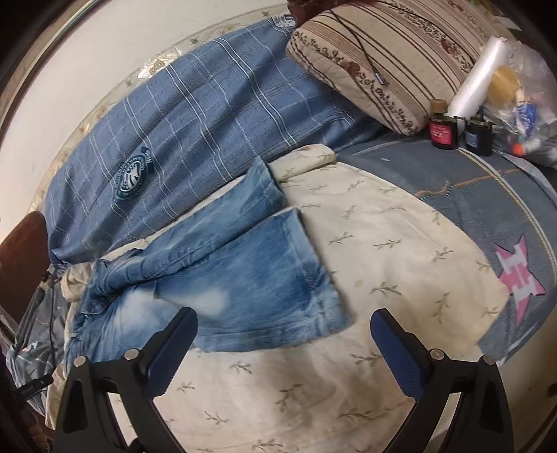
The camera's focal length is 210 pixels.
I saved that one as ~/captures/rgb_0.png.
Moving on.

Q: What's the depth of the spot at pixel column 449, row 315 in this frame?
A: I'd estimate 12.1 centimetres.
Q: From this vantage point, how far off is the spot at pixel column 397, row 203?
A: 21.4 centimetres from the camera.
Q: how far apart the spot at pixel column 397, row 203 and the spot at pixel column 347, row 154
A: It comes to 19.2 centimetres.
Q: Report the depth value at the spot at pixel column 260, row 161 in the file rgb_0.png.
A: 34.8 centimetres, roughly.
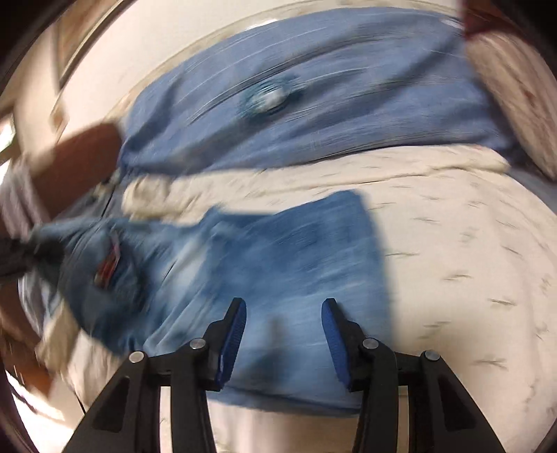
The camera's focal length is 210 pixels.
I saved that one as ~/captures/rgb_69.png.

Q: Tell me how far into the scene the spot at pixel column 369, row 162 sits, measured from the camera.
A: Looks like 31.4 centimetres.
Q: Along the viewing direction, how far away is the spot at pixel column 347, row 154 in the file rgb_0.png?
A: Roughly 36.2 centimetres from the viewpoint.
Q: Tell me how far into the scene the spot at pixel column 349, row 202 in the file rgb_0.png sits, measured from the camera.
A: It's roughly 24.9 centimetres from the lens.
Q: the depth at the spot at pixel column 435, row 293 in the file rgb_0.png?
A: The depth is 13.6 centimetres.
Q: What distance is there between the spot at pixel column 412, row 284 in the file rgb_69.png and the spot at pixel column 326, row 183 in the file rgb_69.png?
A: That's roughly 21.2 centimetres.
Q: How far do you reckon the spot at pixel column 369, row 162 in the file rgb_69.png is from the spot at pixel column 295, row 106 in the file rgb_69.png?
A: About 19.8 centimetres apart.
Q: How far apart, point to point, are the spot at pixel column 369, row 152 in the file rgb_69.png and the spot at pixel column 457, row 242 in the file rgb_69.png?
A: I'd say 25.7 centimetres.
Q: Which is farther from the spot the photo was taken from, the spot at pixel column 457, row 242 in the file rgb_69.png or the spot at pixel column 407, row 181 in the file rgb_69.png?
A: The spot at pixel column 407, row 181 in the file rgb_69.png lies farther out.
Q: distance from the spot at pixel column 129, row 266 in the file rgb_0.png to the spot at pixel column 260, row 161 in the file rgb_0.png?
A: The distance is about 29.4 centimetres.
